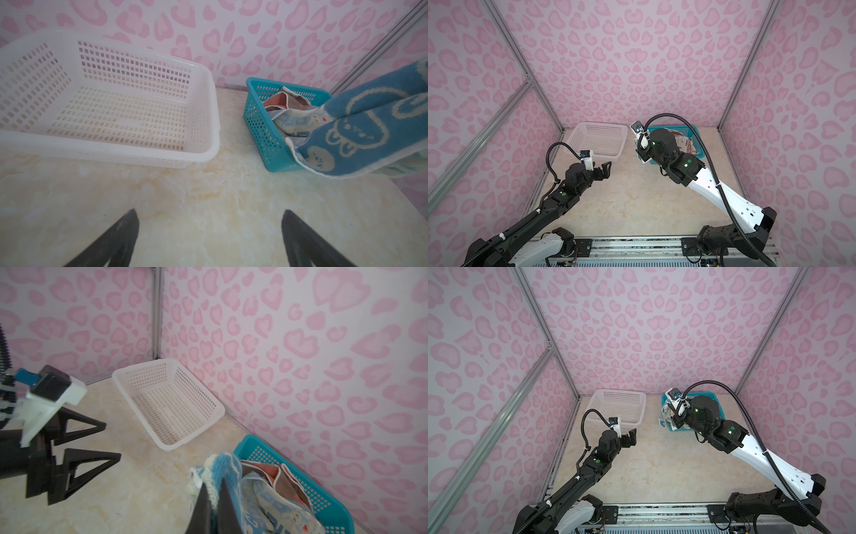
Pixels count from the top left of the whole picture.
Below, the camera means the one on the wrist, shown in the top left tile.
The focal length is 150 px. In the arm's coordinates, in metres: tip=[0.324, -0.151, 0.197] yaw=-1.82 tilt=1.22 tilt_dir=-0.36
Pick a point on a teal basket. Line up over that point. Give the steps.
Teal basket: pixel (259, 125)
Spot straight below the gripper: (173, 254)
Offset right in the picture: about 0.173 m
Offset up in the picture: about 0.244 m
Picture right, in the arm's axes = (cos(yaw), sin(yaw)) = (cos(-1.82), sin(-1.82)) = (-0.247, -0.969)
Picture up, in the arm's axes = (-sin(yaw), cos(yaw)) = (0.969, -0.247)
Move = offset right * picture right + offset up * picture up = 0.173 * (-0.247, -0.969) + 0.244 * (0.969, -0.247) = (0.194, -0.228) m
Target = tip + move = (0.324, -0.151) + (0.194, -0.228) = (0.518, -0.379) m
Length of the move = sqrt(0.194^2 + (-0.228)^2) = 0.299 m
Lined up to begin with (within 0.02 m)? 0.299 >= 0.02, so no
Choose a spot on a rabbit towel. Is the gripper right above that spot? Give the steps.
Rabbit towel: pixel (361, 129)
Spot straight below the gripper: (173, 254)
Offset right in the picture: about 0.241 m
Offset up in the picture: about 0.128 m
Picture right, in the arm's axes = (cos(yaw), sin(yaw)) = (cos(-1.82), sin(-1.82)) = (-0.247, -0.969)
Picture up, in the arm's axes = (-sin(yaw), cos(yaw)) = (0.969, -0.247)
Move = offset right * picture right + offset up * picture up = 0.241 * (-0.247, -0.969) + 0.128 * (0.969, -0.247) = (0.065, -0.265) m
Target = tip + move = (0.324, -0.151) + (0.065, -0.265) = (0.389, -0.416) m
Length of the move = sqrt(0.065^2 + (-0.265)^2) = 0.273 m
Lined up (within 0.02 m)? 0.273 >= 0.02, so no
